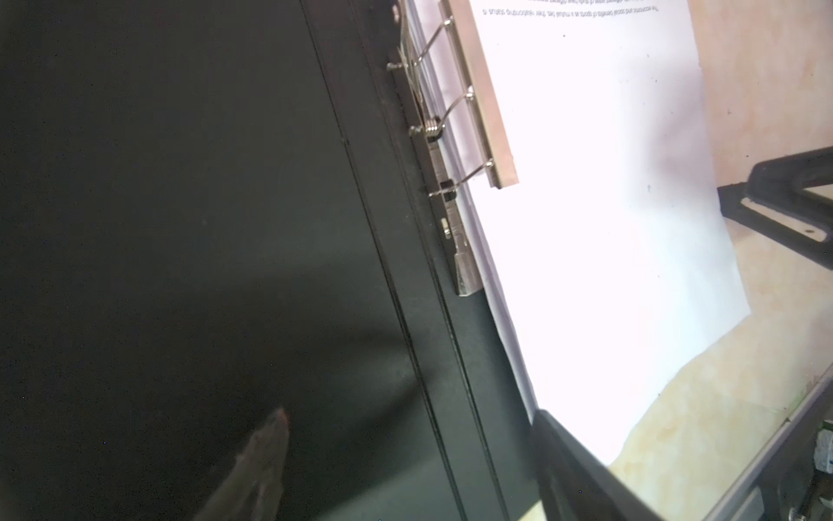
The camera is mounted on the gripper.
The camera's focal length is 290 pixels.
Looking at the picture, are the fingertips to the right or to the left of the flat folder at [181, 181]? right
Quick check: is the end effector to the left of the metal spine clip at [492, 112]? yes
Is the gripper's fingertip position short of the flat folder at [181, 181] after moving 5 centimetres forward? no
